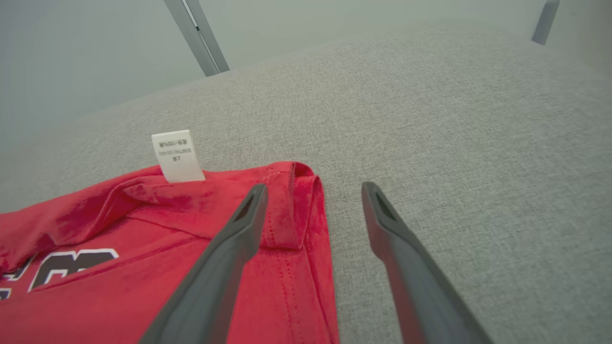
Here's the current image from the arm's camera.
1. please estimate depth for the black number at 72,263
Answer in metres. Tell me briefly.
About 0.164m.
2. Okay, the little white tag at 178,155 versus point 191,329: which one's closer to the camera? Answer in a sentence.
That's point 191,329.
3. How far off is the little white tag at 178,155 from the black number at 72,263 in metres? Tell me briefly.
Roughly 0.123m in a straight line.
